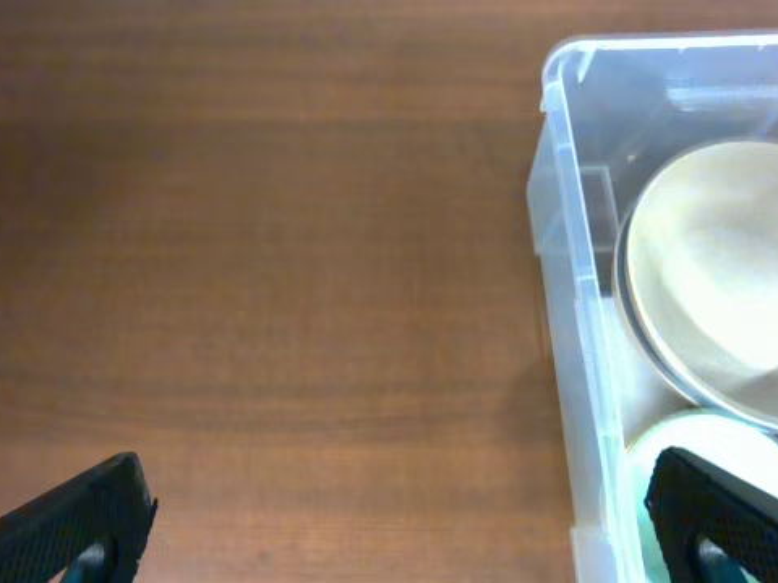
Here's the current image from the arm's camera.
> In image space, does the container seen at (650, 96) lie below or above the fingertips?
Above
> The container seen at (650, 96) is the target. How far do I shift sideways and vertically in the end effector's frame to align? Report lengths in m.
Right 0.170 m / up 0.036 m
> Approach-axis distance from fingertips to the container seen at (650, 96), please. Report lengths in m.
0.314 m
